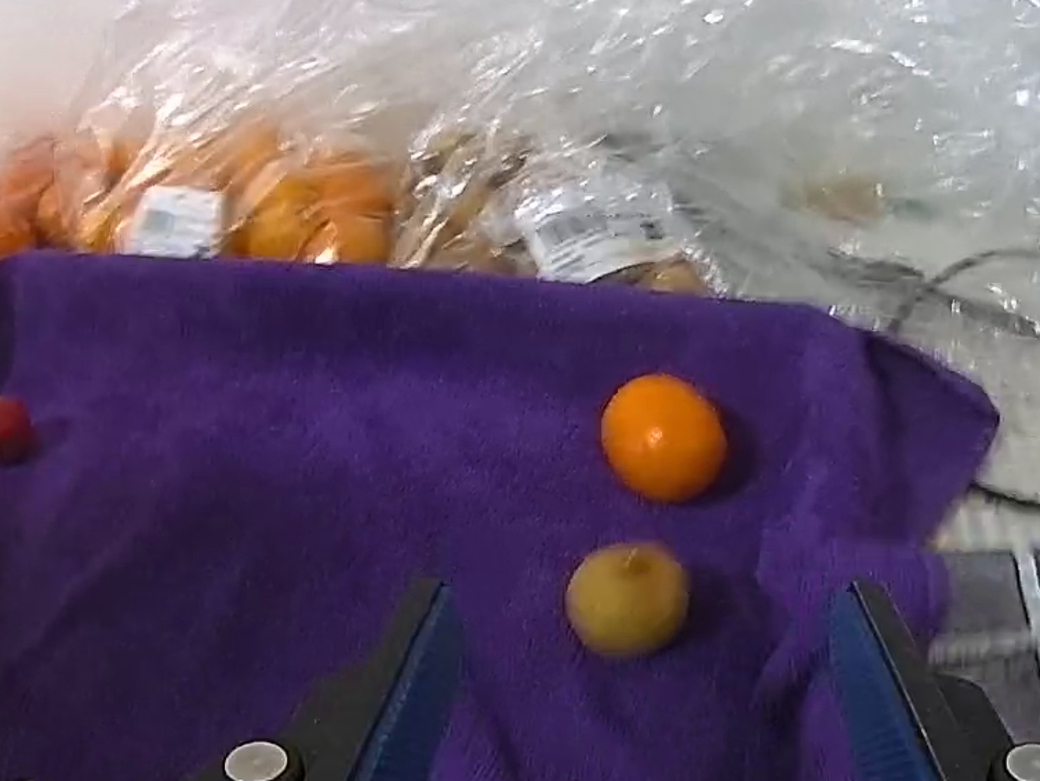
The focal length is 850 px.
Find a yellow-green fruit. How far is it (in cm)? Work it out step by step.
Pixel: (626, 598)
Endpoints: (564, 599), (688, 599)
Size in pixels = 688 - 564 = 124 px
Actual size ≈ 2.9 cm
Depth = focal length · actual size / size in pixels = 850 · 2.9 / 124 = 19.9 cm
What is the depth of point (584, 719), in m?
0.19
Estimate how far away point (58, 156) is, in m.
0.33
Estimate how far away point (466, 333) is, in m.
0.26
